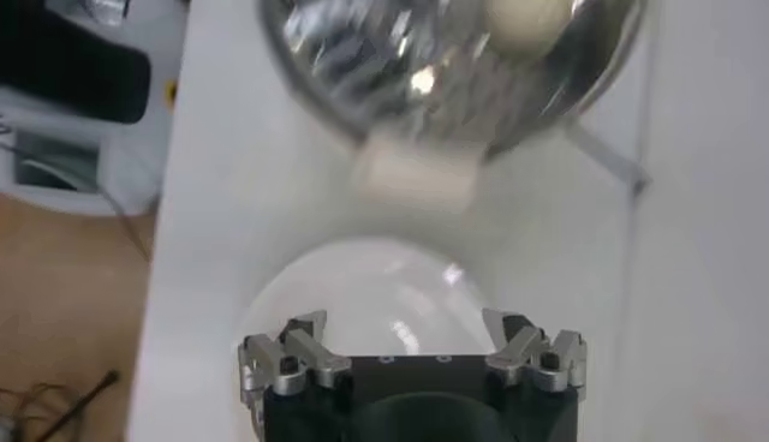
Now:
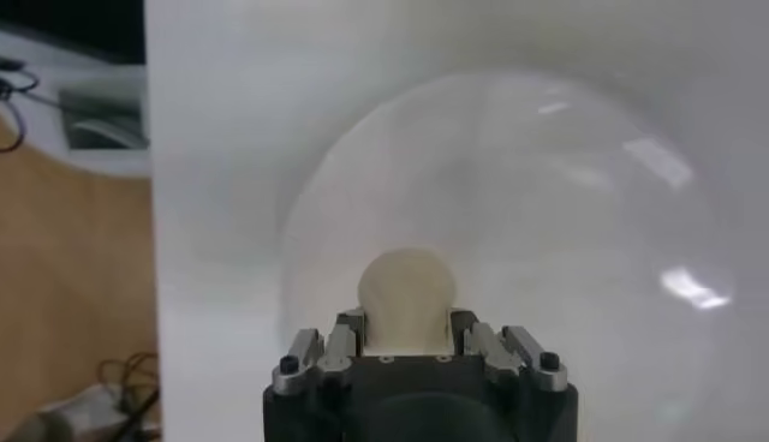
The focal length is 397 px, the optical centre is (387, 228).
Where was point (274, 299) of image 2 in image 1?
[228, 357]
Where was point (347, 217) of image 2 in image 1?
[285, 309]
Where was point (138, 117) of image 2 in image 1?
[95, 166]
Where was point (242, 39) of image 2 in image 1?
[230, 186]
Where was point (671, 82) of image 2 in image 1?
[485, 244]
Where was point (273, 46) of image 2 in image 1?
[250, 193]
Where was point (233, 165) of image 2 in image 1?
[212, 265]
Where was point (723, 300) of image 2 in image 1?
hidden
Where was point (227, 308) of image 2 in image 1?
[193, 361]
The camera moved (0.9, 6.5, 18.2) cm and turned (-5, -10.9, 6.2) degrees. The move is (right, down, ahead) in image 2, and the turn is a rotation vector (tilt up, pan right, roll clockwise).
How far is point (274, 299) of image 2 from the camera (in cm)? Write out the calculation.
In image 1: (228, 357)
Lens distortion: small
With the camera's turn undone = (228, 357) rotated by (5, 10.9, -6.2) degrees = (325, 325)
Disparity in x = 325 - 274 = 51 px
Pixels from centre = 325 - 387 = -62 px
Depth = (focal length * move right - pixels from centre * move ahead) / disparity = (397 * 0.9 - (-62) * 18.2) / 51 = (357.3 - (-1128.4)) / 51 = 1485.7 / 51 = 29.1 cm
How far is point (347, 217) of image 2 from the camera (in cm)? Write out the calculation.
In image 1: (285, 309)
Lens distortion: small
With the camera's turn undone = (285, 309) rotated by (5, 10.9, -6.2) degrees = (370, 278)
Disparity in y = 278 - 217 = 61 px
Pixels from centre = 278 - 228 = 50 px
Depth = (focal length * move down - pixels from centre * move ahead) / disparity = (397 * 6.5 - 50 * 18.2) / 61 = (2580.5 - 910) / 61 = 1670.5 / 61 = 27.4 cm
